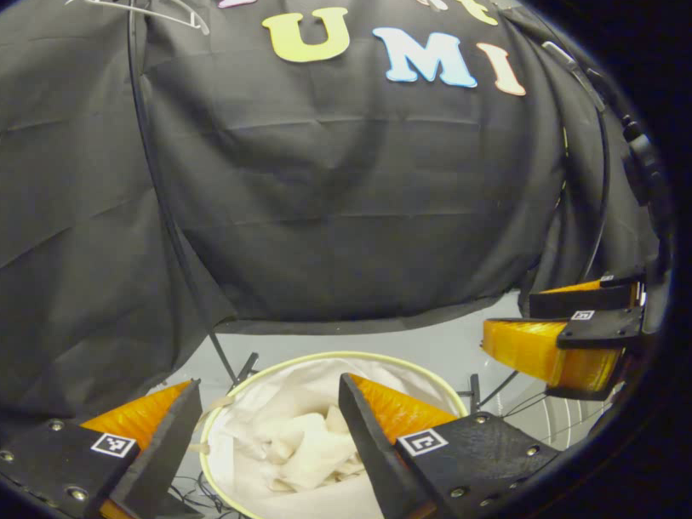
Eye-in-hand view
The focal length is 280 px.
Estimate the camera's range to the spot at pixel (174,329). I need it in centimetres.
94.3 centimetres.
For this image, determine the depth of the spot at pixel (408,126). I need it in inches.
33.4 inches.
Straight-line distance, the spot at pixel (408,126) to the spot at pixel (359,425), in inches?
38.8 inches.
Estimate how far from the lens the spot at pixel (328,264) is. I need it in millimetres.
1109 millimetres.
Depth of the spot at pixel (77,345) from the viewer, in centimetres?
49.0 centimetres.
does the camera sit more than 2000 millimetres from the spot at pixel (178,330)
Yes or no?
No.
